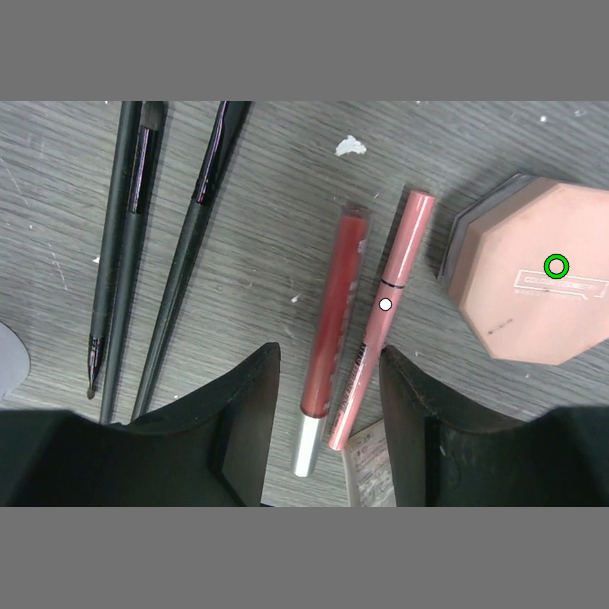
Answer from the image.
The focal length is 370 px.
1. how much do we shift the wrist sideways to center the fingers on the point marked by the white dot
right 2.3 centimetres
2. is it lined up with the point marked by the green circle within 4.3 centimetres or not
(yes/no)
no
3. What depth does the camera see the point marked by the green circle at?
11.9 centimetres
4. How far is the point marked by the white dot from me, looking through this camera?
14.7 centimetres
